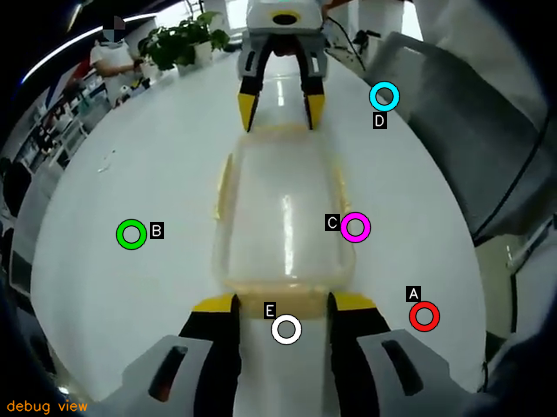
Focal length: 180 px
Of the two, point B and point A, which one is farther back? Point B.
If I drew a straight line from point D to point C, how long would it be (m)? 0.370 metres.
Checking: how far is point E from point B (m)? 0.191 metres.
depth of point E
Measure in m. 0.111 metres.
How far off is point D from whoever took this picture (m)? 0.322 metres.
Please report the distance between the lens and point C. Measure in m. 0.149 metres.
